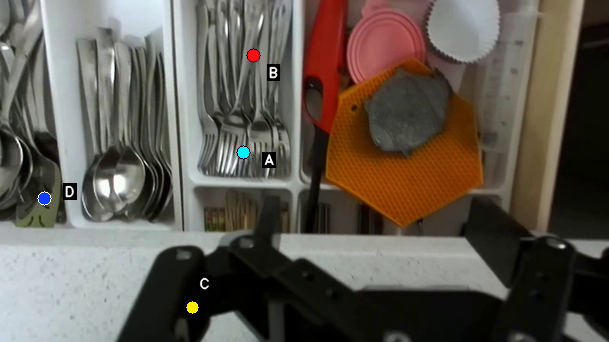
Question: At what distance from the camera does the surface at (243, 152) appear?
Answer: Roughly 393 mm.

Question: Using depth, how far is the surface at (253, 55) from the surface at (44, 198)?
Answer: Around 281 mm, point to point.

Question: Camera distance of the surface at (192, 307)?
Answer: Approximately 92 mm.

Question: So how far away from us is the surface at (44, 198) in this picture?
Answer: Around 388 mm.

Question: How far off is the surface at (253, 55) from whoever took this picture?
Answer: It's 381 mm away.

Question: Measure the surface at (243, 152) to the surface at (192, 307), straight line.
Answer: Approximately 310 mm.

